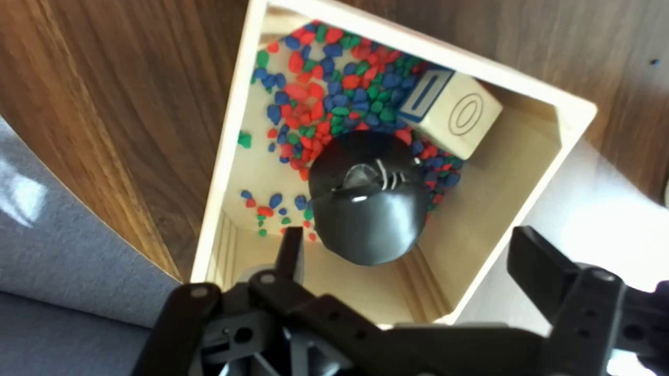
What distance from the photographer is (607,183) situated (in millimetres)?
251

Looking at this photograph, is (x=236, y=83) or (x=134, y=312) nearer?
(x=236, y=83)

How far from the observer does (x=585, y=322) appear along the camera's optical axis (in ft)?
0.289

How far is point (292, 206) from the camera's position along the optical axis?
213 mm

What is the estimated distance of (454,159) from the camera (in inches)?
8.19

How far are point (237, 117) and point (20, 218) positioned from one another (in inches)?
37.66

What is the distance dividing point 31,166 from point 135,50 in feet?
2.671

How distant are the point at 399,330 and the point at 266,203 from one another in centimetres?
13.6

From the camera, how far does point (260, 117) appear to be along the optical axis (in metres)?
0.183

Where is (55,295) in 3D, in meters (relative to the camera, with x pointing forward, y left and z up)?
(0.947, 0.695, -0.259)

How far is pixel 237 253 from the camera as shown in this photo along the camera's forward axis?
199 mm

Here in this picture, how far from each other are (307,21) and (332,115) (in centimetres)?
8.0

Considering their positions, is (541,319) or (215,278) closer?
(215,278)

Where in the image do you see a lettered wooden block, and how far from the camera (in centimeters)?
(457, 112), 16.3 centimeters

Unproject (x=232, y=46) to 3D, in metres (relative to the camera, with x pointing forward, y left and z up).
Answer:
(0.166, 0.045, 0.063)

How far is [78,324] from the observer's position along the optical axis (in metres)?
0.972

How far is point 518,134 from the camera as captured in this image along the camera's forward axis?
17.5cm

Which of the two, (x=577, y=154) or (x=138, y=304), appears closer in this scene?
(x=577, y=154)
